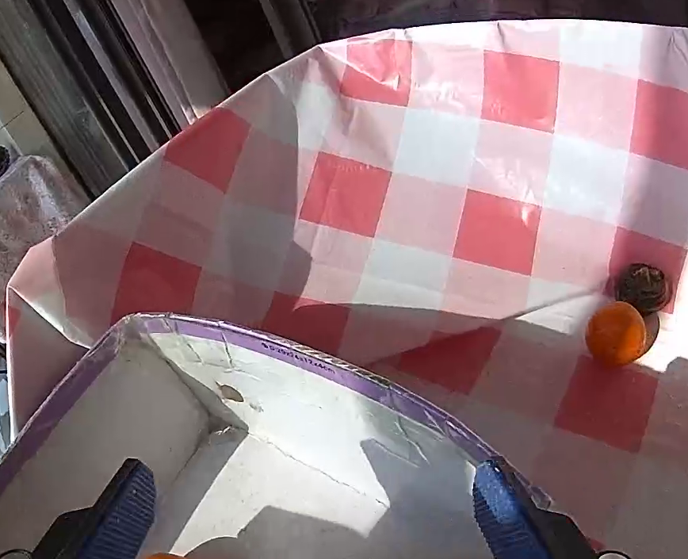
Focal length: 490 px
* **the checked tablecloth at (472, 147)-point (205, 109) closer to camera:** checked tablecloth at (472, 147)
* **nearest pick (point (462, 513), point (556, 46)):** point (462, 513)
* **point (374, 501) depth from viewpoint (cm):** 25.4
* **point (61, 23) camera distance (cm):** 87.9
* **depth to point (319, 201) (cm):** 35.4
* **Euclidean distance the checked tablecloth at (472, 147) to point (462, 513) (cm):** 25.3
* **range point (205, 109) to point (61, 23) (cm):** 43.5
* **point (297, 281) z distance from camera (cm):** 34.3
